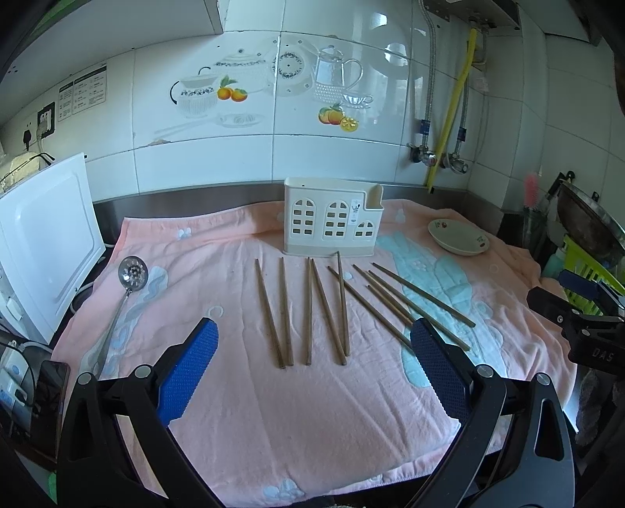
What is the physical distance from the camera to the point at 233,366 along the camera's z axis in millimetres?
259

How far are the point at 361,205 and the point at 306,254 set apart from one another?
14.4 cm

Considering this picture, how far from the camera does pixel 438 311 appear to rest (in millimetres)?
365

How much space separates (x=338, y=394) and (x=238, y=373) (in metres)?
0.12

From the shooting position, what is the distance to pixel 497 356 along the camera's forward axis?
0.902ft

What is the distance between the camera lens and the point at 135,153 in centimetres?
39.8

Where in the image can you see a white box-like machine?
[43,242]

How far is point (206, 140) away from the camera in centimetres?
44.2

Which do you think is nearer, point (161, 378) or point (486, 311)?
point (161, 378)

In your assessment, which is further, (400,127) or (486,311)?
(400,127)

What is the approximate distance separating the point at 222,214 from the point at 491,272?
0.66 m

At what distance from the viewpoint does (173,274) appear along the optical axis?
15.16 inches

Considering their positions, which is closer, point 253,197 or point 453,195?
point 253,197

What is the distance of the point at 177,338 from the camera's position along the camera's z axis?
0.904ft

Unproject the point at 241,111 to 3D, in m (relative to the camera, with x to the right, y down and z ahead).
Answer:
(-0.155, -0.300, 0.431)

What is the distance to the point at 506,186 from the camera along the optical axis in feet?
1.78

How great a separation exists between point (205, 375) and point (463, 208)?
0.85 m

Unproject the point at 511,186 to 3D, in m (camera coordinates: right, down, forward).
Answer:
(0.612, -0.204, 0.540)
